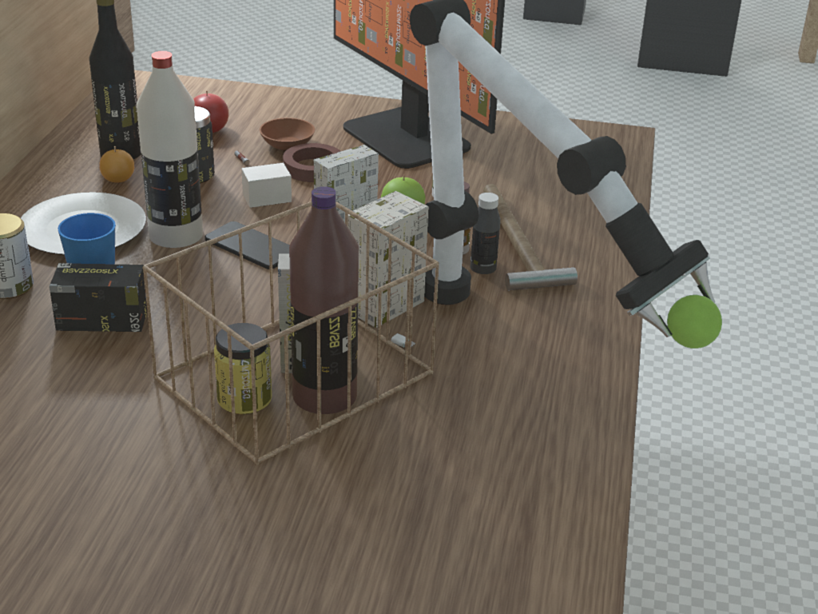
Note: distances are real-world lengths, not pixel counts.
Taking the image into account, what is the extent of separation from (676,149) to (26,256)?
8.491ft

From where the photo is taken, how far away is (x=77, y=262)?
1.82 m

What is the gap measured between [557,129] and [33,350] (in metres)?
0.80

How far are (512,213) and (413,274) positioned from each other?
0.53 m

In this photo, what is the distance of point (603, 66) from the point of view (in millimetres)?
4525

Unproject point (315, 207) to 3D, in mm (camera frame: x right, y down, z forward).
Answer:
(-115, -122, 1520)

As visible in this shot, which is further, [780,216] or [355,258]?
[780,216]

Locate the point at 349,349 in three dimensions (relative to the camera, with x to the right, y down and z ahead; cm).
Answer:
(-7.6, 5.5, 159.0)

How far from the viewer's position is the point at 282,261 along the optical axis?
1.65 metres

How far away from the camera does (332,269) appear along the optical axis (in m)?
1.53

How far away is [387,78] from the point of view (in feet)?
14.32

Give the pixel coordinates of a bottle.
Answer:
(113,86)

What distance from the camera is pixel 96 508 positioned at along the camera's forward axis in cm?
148.9

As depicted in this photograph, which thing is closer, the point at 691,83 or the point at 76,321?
the point at 76,321

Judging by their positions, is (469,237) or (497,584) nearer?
(497,584)

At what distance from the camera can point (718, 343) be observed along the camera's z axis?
120.27 inches

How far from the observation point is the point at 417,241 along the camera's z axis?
71.55 inches

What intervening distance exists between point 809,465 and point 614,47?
94.87 inches

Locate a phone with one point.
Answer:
[250, 245]
